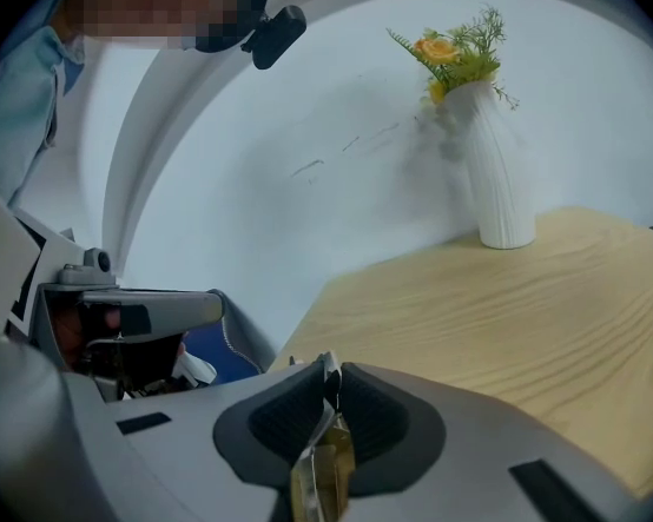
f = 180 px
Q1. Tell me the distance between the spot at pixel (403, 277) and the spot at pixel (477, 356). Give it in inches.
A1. Around 7.3 in.

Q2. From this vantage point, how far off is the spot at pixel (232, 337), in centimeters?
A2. The spot at pixel (232, 337) sits about 55.9 cm away.

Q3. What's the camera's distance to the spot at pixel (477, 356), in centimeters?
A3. The spot at pixel (477, 356) sits about 10.7 cm away.

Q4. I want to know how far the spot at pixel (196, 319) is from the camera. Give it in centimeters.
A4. 11.4 cm.

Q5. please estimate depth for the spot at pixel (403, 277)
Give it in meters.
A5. Maybe 0.285 m.

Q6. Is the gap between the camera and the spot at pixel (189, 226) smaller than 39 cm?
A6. nope

